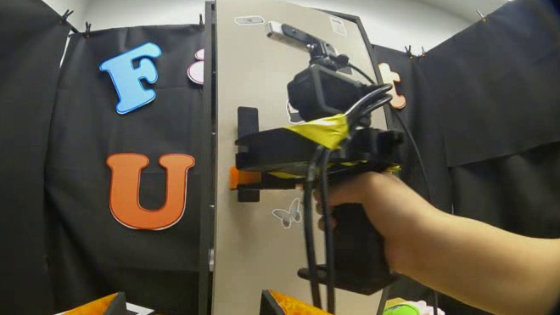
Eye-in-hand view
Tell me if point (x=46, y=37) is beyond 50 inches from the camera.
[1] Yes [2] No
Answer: [2]
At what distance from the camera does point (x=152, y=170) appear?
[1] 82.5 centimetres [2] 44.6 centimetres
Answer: [1]
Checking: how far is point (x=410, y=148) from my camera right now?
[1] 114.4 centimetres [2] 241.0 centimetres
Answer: [1]
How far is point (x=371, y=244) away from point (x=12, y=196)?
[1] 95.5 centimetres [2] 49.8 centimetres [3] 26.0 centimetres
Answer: [1]
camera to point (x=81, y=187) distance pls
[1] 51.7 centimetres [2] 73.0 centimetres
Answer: [2]
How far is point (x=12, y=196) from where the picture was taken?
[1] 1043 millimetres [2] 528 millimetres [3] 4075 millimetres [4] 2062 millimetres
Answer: [2]
